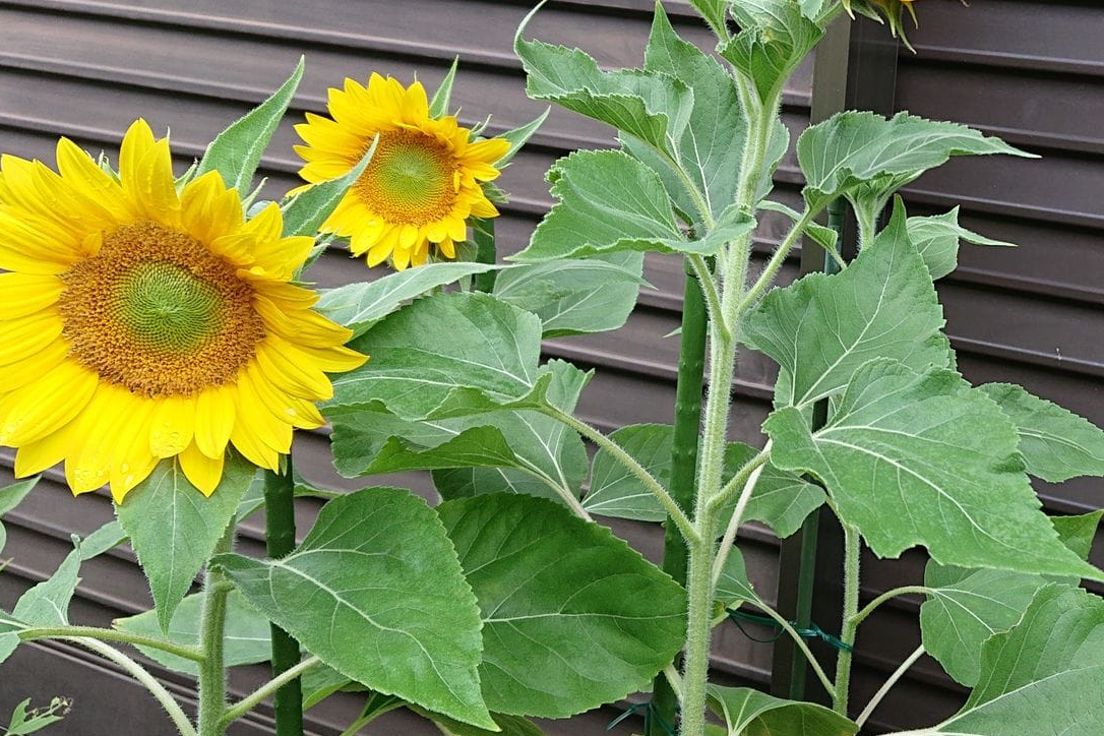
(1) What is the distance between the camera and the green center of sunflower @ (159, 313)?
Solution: 116.2 cm
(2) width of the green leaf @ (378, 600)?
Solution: 10.5 cm
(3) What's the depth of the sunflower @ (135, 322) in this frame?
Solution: 116.7 cm
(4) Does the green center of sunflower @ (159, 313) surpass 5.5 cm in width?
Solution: Yes
